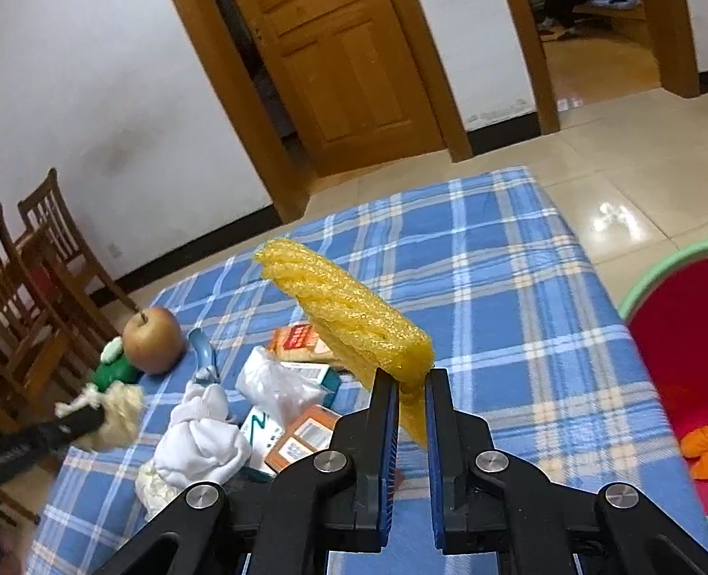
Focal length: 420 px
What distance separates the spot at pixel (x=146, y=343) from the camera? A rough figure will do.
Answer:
about 0.4 m
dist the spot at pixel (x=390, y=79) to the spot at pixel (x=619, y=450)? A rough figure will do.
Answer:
about 2.0 m
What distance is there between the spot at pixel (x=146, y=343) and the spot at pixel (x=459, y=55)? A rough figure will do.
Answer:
about 1.7 m
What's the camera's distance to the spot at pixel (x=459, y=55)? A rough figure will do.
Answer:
about 1.5 m
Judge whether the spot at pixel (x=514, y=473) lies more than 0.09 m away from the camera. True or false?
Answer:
false
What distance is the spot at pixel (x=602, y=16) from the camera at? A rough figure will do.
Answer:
about 2.9 m
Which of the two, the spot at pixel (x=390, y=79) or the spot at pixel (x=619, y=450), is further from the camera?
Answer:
the spot at pixel (x=390, y=79)
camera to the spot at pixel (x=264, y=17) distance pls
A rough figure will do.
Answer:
about 1.8 m
